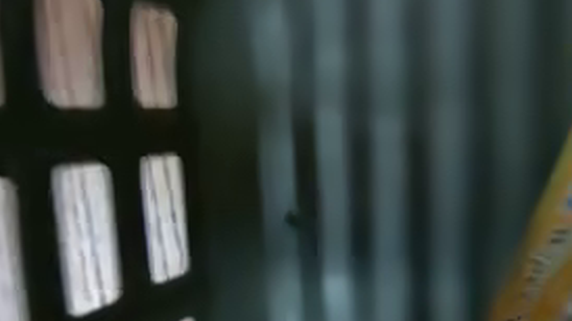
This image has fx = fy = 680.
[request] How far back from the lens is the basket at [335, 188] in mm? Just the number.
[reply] 161
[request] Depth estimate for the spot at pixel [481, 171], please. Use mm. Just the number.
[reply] 150
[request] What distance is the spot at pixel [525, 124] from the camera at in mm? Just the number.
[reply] 146
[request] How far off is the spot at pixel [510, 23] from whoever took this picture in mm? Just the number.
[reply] 146
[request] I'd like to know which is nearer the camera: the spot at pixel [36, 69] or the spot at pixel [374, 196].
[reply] spot at pixel [36, 69]
